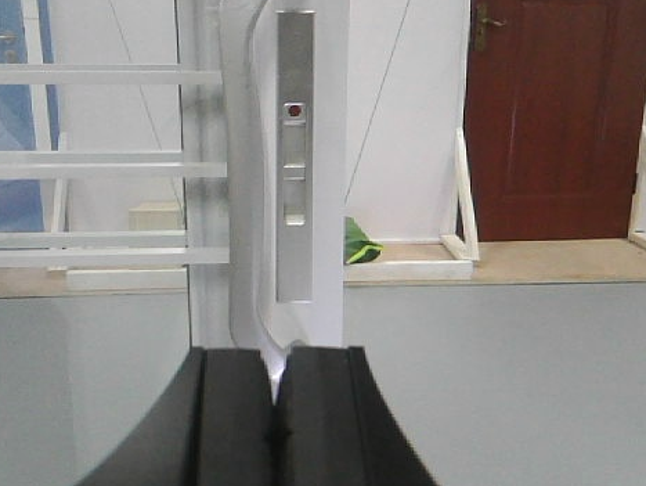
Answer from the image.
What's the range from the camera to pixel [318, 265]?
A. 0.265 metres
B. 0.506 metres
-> B.
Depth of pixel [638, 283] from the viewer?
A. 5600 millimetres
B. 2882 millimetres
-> B.
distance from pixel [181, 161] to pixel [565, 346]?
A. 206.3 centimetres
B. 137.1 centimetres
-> A.
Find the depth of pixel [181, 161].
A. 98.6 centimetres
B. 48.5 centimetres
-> B.
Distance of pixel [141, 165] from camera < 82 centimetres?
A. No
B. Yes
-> B.
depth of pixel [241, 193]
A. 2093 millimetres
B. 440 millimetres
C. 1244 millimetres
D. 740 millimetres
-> B.
